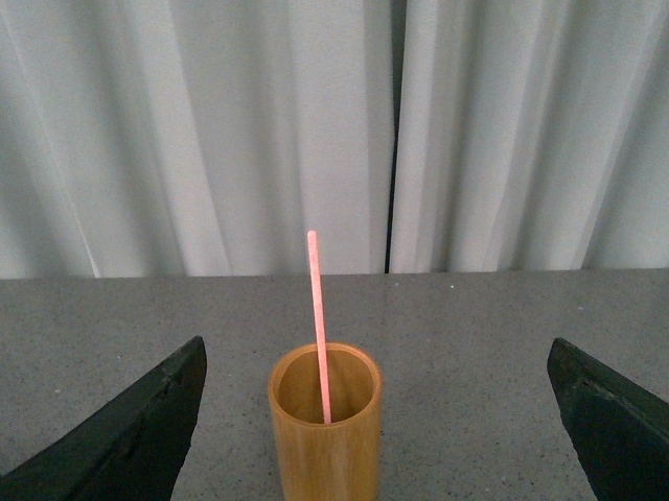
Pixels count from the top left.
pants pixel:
no pants in view
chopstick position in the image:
[319, 325]
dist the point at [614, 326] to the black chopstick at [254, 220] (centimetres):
not in this picture
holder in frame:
yes
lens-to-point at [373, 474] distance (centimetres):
30.9
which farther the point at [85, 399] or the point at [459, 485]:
point at [85, 399]
